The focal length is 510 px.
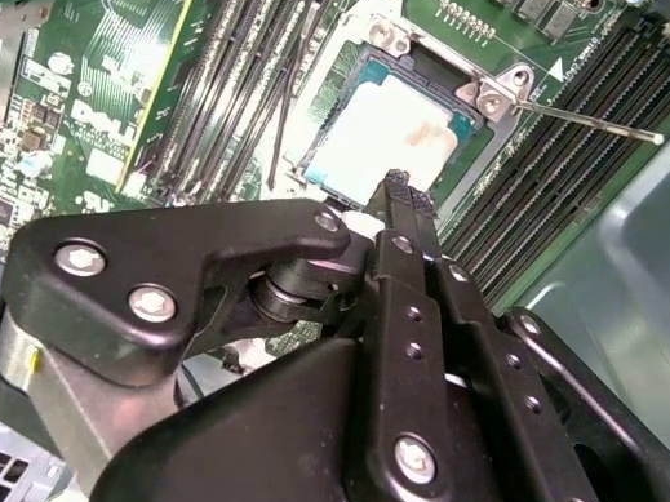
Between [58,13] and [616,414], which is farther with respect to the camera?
[58,13]

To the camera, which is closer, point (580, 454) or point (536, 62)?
point (580, 454)

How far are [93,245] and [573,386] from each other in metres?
0.093

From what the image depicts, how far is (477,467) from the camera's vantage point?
0.075 m

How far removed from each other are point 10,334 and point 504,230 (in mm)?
182

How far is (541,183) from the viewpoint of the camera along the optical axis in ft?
0.647

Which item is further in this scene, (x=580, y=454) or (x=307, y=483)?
(x=580, y=454)

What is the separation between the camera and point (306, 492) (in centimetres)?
6.0

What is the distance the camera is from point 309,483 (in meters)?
0.062

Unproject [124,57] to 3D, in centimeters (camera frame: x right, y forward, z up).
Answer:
(-7.7, 19.0, 7.1)

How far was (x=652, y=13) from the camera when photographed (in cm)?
15.2

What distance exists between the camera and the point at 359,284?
0.376 ft

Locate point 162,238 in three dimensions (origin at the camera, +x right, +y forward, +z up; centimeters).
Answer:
(-2.8, 8.4, 0.2)

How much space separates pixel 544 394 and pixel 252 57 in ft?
0.492

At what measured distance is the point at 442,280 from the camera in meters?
0.117

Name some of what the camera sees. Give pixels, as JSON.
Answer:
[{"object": "lever", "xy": [591, 121]}]

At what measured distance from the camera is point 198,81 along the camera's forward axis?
18.9 centimetres

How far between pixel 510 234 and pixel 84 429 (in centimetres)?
18.3
